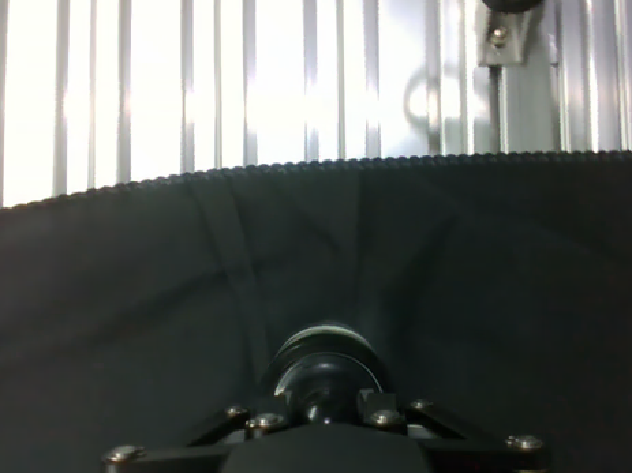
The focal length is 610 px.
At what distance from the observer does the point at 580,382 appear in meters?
0.378

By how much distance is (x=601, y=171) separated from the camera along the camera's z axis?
1.265ft

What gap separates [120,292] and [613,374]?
1.012 ft

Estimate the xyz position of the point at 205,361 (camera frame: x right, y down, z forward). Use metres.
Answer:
(-0.068, 0.077, 0.382)

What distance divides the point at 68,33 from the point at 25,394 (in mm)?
227

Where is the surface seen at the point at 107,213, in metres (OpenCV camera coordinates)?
(-0.129, -0.014, 0.389)

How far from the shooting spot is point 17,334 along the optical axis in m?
0.385

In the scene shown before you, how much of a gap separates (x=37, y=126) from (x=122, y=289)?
118 mm

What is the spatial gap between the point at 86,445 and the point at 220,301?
0.383ft

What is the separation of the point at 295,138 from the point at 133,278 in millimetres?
134

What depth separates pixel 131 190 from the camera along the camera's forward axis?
389 millimetres

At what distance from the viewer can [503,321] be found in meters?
0.381

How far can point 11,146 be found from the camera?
15.63 inches

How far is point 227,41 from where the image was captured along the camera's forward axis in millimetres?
399

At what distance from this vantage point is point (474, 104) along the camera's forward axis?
15.44 inches

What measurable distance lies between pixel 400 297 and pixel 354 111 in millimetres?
123

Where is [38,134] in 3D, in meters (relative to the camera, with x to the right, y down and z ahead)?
(-0.175, -0.065, 0.397)

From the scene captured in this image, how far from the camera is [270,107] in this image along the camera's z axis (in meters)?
0.395
